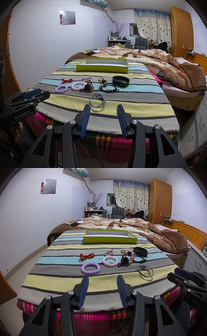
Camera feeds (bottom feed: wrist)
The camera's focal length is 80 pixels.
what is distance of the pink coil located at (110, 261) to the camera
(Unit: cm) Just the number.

25.5

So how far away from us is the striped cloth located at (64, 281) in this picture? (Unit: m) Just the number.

0.172

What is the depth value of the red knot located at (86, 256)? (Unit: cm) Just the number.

26.5

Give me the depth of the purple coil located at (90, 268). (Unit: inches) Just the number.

8.7

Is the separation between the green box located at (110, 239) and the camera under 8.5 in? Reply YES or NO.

NO

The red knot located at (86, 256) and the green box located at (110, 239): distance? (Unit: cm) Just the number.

16.1

